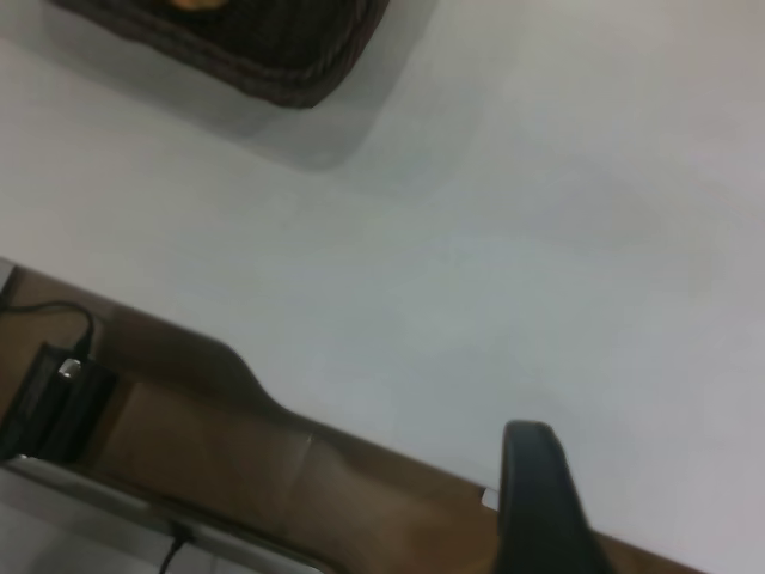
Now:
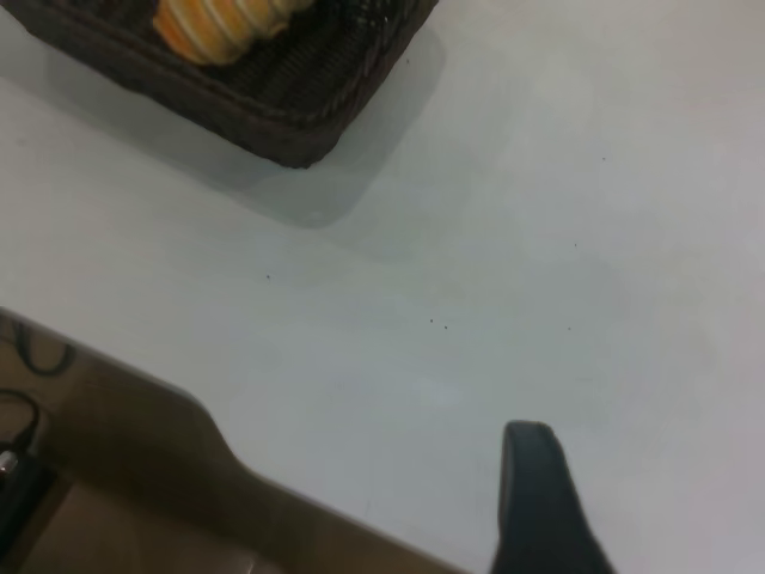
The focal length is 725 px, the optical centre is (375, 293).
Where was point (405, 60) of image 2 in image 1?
out of view
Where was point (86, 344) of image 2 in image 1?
[121, 302]
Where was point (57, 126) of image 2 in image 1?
[64, 85]
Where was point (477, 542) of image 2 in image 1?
[493, 459]
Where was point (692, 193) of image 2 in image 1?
[705, 98]
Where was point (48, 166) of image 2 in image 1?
[61, 128]
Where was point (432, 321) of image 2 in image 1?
[443, 255]
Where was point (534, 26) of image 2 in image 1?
out of view
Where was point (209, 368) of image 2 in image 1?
[237, 317]
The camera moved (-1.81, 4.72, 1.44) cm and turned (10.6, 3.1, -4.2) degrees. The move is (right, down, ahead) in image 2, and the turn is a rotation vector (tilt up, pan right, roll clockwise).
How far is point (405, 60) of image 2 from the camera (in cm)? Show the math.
Same point in image 1: out of view, so can't triangulate
Estimated depth ≈ 53.1 cm
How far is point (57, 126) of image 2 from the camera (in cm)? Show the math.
Same point in image 1: (64, 85)
Lens distortion: small
Without the rotation = (64, 85) rotated by (-10.6, -3.1, 4.2) degrees = (40, 198)
Parallax in y = 198 - 126 = 72 px
Pixels from centre = 198 - 293 = -95 px
Depth = (focal length * move down - pixels from centre * move ahead) / parallax = (725 * 4.72 - (-95) * 1.44) / 72 = (3422 - (-136.8)) / 72 = 3558.8 / 72 = 49.4 cm
